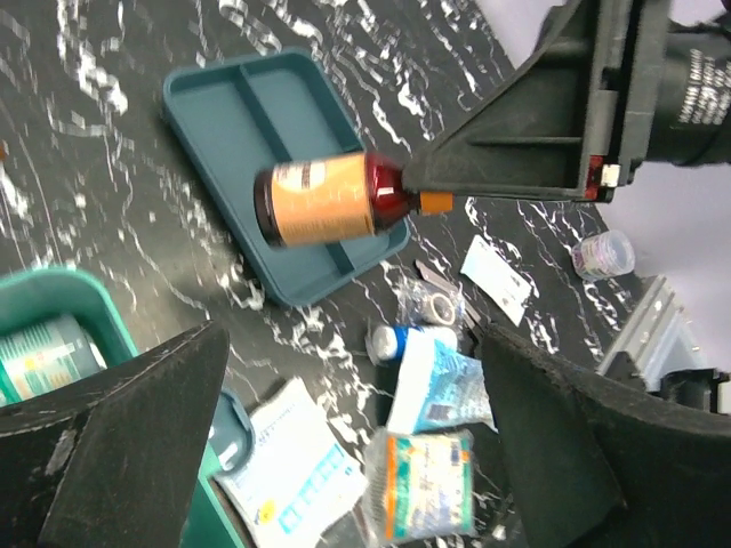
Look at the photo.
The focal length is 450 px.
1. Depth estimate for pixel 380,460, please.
375 mm
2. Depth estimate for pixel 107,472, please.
80 mm
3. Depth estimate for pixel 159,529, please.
100 mm
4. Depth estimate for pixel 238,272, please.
369 mm
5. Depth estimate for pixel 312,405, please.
358 mm
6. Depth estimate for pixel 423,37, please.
563 mm
